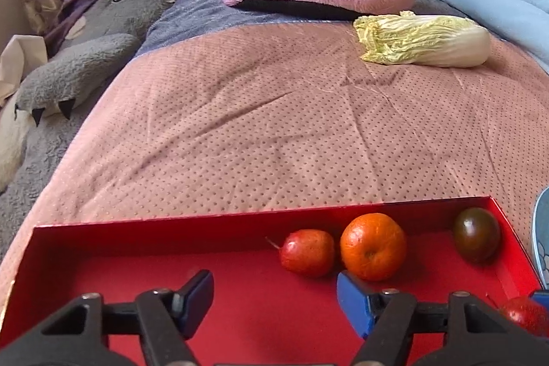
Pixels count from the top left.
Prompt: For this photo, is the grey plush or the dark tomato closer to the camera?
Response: The dark tomato

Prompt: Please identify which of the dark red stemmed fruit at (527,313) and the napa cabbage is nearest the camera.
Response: The dark red stemmed fruit

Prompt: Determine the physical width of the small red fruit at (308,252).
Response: 3.4 cm

